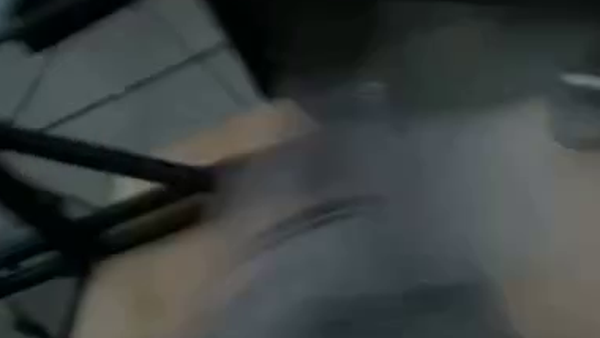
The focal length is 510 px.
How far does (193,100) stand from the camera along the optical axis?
2447mm

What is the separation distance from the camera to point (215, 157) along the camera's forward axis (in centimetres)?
69.2

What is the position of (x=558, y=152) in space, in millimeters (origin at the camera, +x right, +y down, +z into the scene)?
(236, -15, 455)

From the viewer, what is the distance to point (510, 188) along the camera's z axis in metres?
0.450

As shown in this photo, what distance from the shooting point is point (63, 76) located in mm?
3429

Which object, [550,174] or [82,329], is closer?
[550,174]

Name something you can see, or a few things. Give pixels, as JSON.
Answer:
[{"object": "bag", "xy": [343, 264]}]

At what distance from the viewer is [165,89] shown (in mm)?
2686

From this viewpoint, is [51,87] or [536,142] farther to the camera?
[51,87]

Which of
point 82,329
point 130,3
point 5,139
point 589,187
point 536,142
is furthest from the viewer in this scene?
point 130,3

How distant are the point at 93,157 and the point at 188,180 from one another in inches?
3.89

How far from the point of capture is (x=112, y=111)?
2.784 metres

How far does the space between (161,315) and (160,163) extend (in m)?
0.161

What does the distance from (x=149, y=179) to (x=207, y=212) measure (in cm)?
8.0

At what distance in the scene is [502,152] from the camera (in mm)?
483

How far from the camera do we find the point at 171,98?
258.7cm

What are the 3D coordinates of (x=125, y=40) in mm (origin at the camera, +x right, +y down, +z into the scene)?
(-1121, -829, 3407)

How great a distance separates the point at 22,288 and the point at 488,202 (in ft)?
1.950
